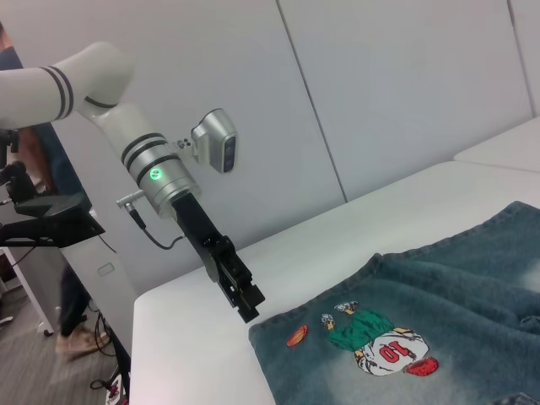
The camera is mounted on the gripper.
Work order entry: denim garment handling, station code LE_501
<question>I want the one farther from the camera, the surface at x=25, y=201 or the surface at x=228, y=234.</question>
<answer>the surface at x=25, y=201</answer>
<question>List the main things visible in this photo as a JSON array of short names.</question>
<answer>["robot arm", "black gripper", "denim garment", "white table", "wall panels", "person", "cables"]</answer>
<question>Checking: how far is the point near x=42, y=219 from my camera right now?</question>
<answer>approximately 141.5 centimetres</answer>
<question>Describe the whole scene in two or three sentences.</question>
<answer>A white robot arm with a black gripper reaches over a white table where a blue denim garment with a colourful cartoon-like design is laid out. Pale wall panels stand behind the table. At the left edge, part of a person and some cables can be seen.</answer>
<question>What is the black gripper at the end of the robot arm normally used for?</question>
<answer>Grasping and moving objects</answer>
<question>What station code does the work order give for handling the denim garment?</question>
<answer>The station code is LE_501.</answer>
